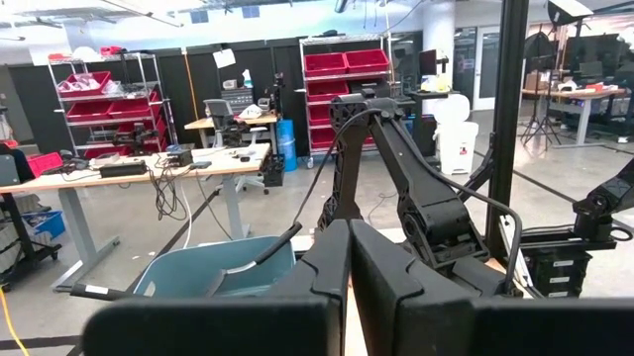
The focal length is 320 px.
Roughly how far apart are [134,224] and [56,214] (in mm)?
677

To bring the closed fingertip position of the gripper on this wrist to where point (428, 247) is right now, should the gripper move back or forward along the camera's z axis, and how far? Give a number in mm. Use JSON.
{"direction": "forward", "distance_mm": 267}

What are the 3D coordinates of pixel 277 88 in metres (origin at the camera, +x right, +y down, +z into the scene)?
(-0.575, -1.275, 4.414)

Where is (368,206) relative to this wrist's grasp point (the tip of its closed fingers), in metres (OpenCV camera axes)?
(0.480, 0.237, 3.148)

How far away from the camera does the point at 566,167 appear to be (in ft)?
12.216

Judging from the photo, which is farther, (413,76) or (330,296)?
(413,76)

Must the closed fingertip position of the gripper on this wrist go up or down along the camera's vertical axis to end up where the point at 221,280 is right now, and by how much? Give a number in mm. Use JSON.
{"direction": "down", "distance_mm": 168}

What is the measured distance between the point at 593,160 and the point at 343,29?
3.805 metres

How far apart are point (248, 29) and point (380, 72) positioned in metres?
2.159

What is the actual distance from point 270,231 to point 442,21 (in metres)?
4.053

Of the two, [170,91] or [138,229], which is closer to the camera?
[138,229]

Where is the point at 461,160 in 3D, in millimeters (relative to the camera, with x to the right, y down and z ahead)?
(1653, -237, 3736)

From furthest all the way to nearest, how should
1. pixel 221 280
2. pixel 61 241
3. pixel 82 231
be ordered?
pixel 61 241
pixel 82 231
pixel 221 280

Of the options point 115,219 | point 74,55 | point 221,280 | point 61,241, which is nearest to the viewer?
point 221,280

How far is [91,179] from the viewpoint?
6.595 feet

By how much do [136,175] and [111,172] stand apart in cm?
17.5

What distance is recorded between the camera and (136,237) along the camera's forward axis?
9.727 feet

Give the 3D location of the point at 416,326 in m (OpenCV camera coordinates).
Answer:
(0.015, 0.023, 0.051)

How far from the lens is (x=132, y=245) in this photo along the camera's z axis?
282.7 centimetres

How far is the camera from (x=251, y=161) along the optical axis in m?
2.108

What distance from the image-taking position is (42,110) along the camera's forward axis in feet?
14.877

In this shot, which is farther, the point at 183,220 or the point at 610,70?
the point at 610,70

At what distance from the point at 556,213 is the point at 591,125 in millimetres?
3111

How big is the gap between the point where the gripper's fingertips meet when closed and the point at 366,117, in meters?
0.407

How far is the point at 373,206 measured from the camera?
324.4cm

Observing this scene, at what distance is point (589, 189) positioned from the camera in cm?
310.7

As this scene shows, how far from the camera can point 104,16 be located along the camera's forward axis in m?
4.592
